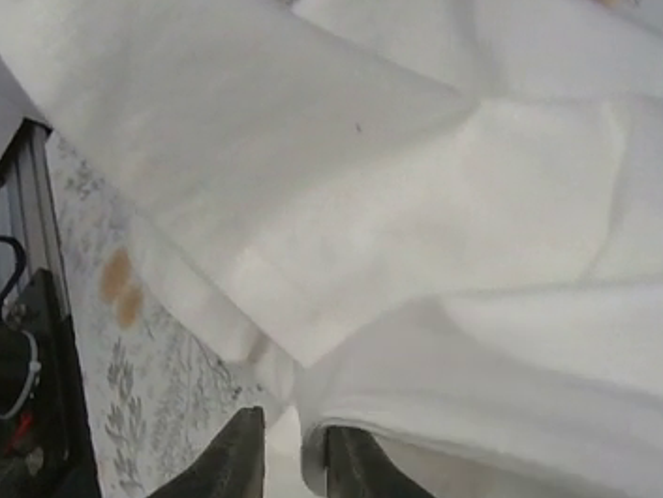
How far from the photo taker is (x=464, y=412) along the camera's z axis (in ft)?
0.517

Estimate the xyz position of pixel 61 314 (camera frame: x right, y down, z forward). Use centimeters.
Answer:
(-20.2, 4.9, 54.0)

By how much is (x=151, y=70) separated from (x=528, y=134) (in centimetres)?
12.1

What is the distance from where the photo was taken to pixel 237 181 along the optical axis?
9.82 inches

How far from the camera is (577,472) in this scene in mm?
151

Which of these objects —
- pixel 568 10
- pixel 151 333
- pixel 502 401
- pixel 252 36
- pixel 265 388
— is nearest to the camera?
pixel 502 401

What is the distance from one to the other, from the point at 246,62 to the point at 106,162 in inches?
2.10

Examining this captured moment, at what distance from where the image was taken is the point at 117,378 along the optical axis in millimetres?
443

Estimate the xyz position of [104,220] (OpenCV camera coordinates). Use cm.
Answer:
(-16.6, -2.0, 53.7)

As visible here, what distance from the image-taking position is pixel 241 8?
0.728 ft

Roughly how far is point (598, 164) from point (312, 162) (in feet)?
0.296

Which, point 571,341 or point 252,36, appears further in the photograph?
point 252,36

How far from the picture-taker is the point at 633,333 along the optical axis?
0.178m

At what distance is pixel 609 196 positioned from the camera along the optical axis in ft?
0.722

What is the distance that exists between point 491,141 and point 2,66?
59.5 centimetres

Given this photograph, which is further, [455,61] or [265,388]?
[265,388]

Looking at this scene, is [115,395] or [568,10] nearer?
[568,10]

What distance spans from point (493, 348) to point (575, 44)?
0.138 meters

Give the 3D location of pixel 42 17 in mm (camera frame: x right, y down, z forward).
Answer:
(-80, -63, 207)

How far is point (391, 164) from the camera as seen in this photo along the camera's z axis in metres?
0.257

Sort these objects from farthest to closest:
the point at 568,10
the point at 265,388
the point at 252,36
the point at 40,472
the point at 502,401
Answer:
the point at 40,472 > the point at 265,388 > the point at 568,10 > the point at 252,36 > the point at 502,401

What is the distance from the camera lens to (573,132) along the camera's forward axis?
240mm

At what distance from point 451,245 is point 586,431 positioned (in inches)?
3.81
